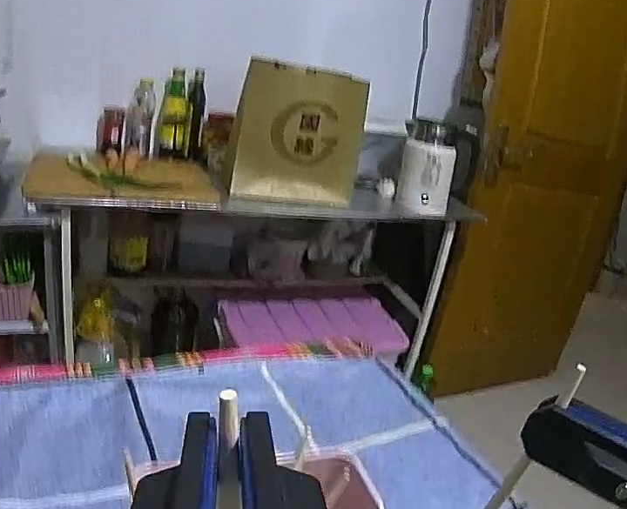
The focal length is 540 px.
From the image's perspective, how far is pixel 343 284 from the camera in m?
1.793

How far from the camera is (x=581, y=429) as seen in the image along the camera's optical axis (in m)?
0.140

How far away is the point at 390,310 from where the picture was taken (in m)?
1.756

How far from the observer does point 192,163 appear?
56.45 inches

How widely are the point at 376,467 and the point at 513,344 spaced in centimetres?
157.6

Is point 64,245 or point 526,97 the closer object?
point 64,245

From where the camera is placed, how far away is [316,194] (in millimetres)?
1286

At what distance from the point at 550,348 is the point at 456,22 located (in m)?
1.342

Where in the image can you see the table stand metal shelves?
(117,212)

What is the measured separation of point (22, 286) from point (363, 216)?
82.5 centimetres

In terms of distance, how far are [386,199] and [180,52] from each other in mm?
716

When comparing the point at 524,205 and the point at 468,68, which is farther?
the point at 468,68

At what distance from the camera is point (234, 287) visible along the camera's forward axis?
162.2 centimetres

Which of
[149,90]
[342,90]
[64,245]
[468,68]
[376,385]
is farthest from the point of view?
[468,68]

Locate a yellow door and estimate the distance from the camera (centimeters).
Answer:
[569,99], 156.9 centimeters

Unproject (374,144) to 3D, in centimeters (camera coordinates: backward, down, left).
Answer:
(-153.0, -31.7, -18.2)

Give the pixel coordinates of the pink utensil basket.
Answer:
(356, 495)

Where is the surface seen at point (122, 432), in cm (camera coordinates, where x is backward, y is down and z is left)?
(-48.6, 17.7, 18.7)

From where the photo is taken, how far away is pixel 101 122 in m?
1.415

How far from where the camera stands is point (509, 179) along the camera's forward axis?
5.155 feet
